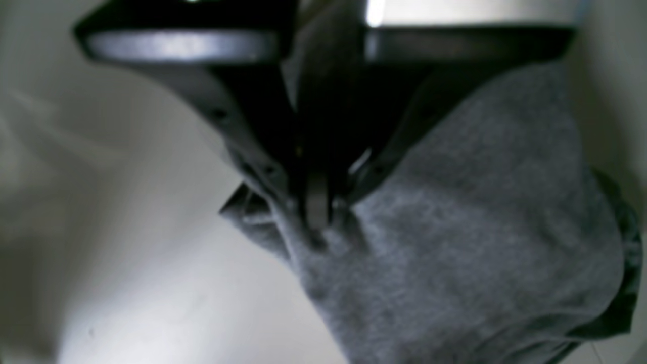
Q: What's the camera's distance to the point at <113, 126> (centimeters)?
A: 14.8cm
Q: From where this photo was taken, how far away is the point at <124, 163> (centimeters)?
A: 15.3cm
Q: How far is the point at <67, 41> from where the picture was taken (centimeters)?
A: 13.6cm
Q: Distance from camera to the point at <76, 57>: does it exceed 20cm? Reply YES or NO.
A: NO
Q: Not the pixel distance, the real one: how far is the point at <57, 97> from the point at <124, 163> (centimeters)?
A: 4.6cm
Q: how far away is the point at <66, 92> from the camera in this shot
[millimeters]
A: 141mm
